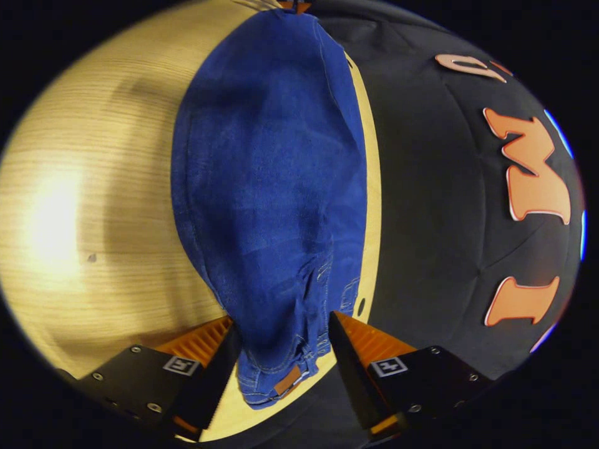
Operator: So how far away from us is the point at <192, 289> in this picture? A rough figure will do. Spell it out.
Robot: One hundred seven millimetres
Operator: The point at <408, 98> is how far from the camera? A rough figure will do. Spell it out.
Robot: Five hundred fifty-nine millimetres
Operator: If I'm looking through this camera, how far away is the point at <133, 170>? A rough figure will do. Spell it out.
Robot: Seventy-six millimetres
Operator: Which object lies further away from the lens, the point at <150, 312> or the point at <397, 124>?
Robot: The point at <397, 124>
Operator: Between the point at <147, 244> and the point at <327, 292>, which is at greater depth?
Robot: The point at <327, 292>
